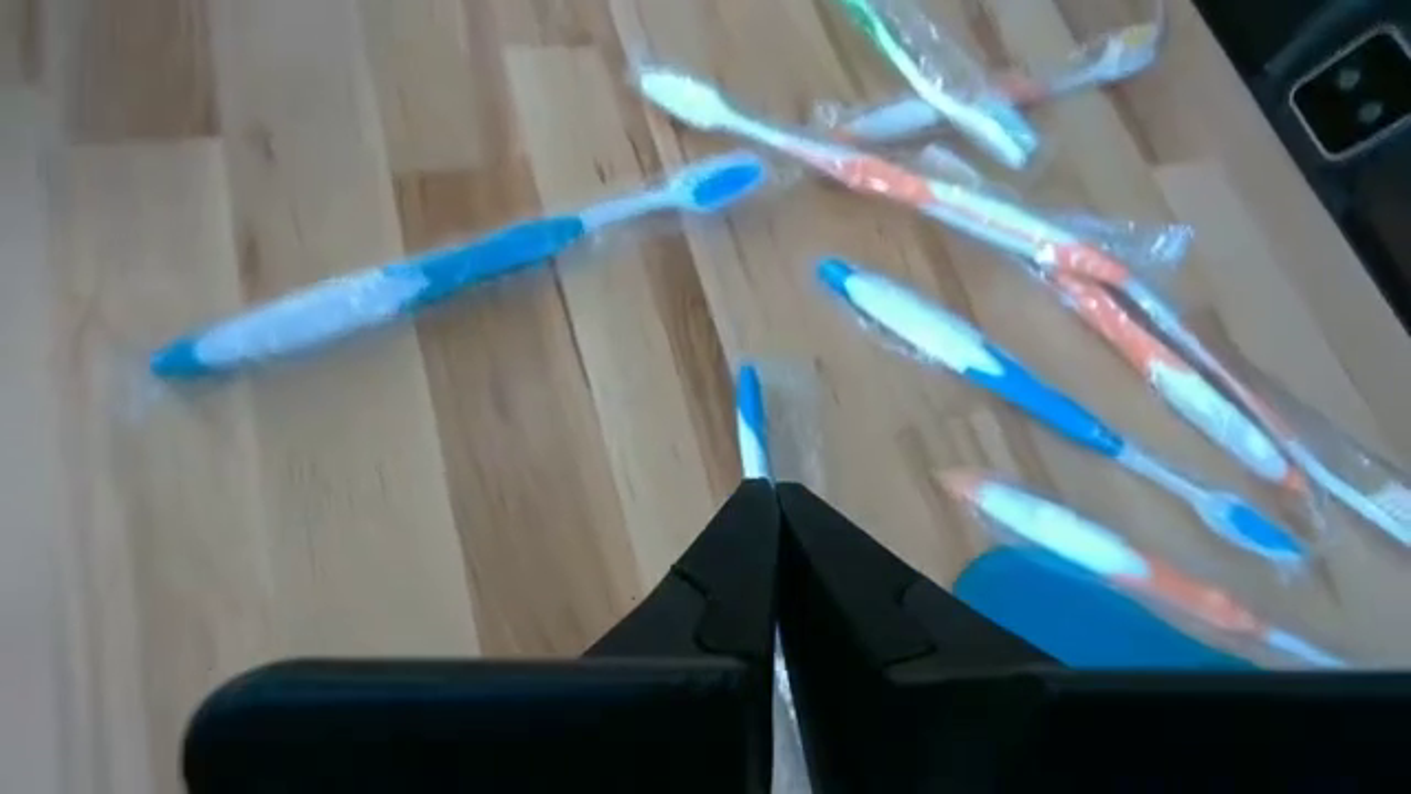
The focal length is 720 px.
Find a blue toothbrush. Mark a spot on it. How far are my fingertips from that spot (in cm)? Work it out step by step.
Where the fingertips would meet: pixel (776, 527), depth ≈ 11.0 cm
Blue toothbrush: pixel (349, 305), depth ≈ 19.9 cm
Forward = object depth - fingertip depth = 19.9 - 11.0 = 8.9 cm
Right of the fingertips ≈ -11.1 cm
Down from the fingertips ≈ -4.6 cm
Straight-line distance = sqrt(forward^2 + right^2 + down^2) = sqrt(8.9^2 + (-11.1)^2 + (-4.6)^2) = 15.0 cm
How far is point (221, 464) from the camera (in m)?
0.179
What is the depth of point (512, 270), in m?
0.217
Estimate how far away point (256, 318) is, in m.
0.190
